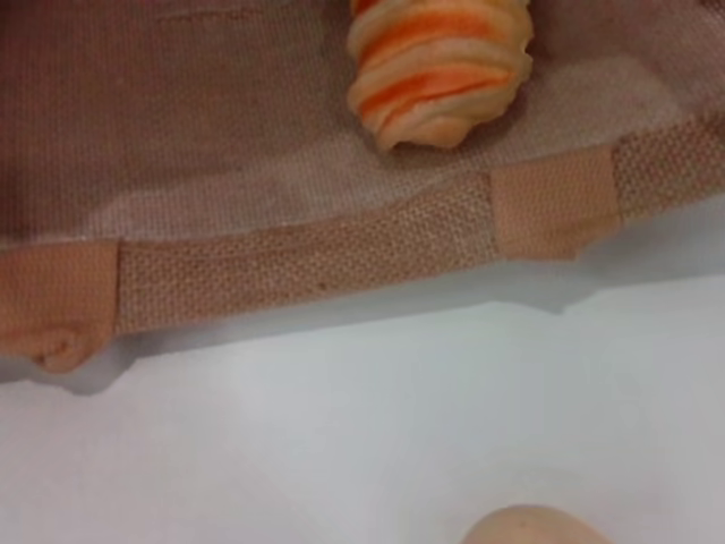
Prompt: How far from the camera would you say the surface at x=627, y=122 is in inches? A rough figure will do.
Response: 9 in or so.

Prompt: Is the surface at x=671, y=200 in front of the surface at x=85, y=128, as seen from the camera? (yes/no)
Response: Yes

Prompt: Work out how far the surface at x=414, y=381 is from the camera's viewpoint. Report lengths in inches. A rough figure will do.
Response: 9 in or so.

